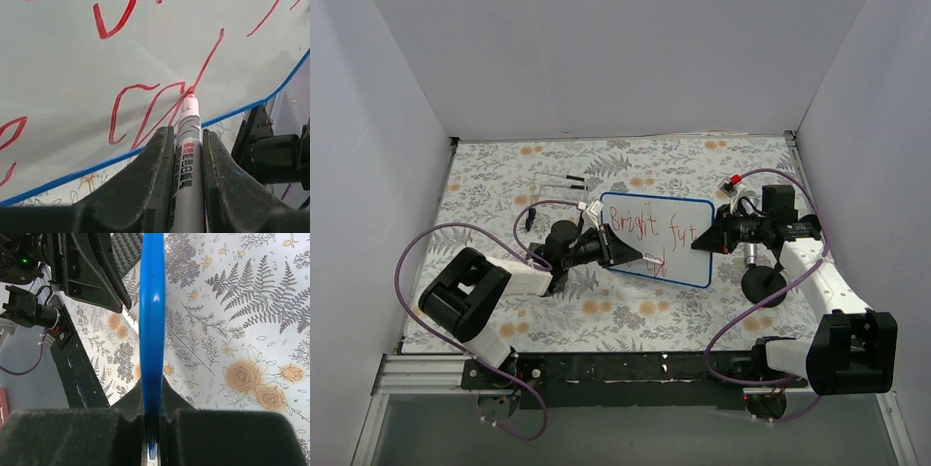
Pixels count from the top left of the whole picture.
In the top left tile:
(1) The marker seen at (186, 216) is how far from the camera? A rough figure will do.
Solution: 10 cm
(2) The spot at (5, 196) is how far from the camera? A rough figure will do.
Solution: 18 cm
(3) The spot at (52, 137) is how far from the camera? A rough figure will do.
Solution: 17 cm
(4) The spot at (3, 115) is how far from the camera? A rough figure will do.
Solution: 14 cm
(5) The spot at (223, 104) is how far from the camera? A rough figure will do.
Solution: 25 cm
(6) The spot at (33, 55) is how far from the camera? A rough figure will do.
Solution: 12 cm
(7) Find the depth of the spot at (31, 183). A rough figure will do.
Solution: 19 cm
